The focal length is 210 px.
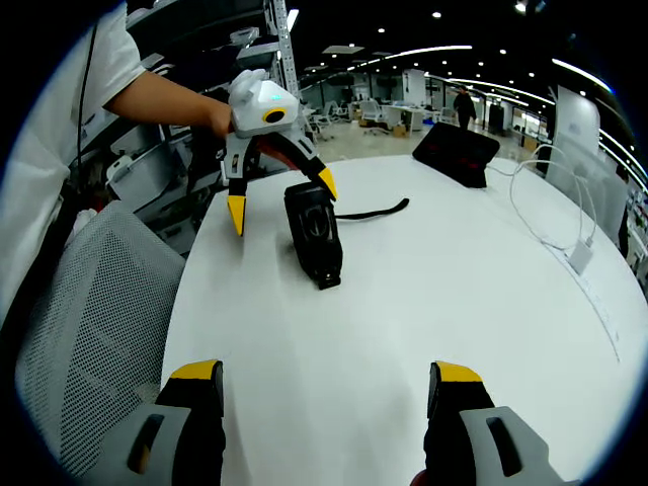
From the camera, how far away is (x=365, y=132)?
3.888 m

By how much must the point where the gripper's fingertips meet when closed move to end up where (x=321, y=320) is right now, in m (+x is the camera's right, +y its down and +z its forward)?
(-0.009, -0.004, 0.069)

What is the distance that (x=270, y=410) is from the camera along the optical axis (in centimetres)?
13.3

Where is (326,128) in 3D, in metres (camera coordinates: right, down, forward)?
(-0.005, -3.143, 4.494)

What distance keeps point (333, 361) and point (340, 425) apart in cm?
5.5

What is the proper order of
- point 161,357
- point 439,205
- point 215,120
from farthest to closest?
1. point 439,205
2. point 215,120
3. point 161,357

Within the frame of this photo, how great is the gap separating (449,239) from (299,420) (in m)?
0.273

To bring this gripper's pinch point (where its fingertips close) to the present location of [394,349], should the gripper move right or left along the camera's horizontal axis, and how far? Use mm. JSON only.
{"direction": "right", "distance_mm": 53}

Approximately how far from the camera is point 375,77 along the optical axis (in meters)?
3.863

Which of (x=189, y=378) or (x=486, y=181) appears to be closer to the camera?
(x=189, y=378)

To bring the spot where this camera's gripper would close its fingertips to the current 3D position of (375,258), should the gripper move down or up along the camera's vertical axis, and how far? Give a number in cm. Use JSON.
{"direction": "up", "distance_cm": 6.1}

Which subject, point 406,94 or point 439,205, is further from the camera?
point 406,94

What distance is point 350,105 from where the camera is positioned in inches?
165.94

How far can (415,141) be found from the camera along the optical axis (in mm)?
3256

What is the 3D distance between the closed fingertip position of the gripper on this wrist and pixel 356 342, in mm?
54

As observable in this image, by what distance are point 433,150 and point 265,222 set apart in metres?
0.460

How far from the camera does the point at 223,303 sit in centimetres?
22.0

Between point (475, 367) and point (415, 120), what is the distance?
4.644 metres

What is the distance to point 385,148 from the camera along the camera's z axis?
9.628 feet

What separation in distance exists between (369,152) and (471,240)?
3.010m

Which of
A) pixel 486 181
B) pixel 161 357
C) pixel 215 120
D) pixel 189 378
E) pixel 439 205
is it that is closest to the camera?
pixel 189 378

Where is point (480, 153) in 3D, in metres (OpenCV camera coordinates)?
(0.343, -0.234, 0.344)

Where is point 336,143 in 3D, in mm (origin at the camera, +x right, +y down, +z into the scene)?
(173, -2010, 3364)

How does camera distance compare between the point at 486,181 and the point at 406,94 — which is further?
the point at 406,94

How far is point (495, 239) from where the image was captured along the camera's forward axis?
24.7 centimetres

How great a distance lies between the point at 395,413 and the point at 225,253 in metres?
0.287

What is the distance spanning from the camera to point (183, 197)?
2.882 ft
